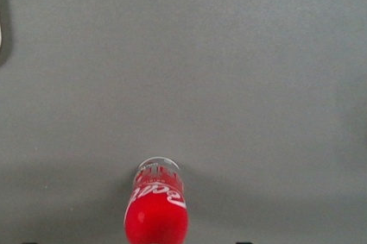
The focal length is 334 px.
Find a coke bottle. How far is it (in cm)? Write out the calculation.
Position in the image: (155, 230)
Endpoints: (124, 229), (188, 229)
Apparent span = 188 − 124 = 64 px
Actual span ≈ 4.8 cm
Distance from the camera = focal length × actual span / apparent span = 334 × 4.8 / 64 = 25.1 cm
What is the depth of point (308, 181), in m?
0.377
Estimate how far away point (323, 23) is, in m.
0.342
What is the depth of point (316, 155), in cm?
37.1
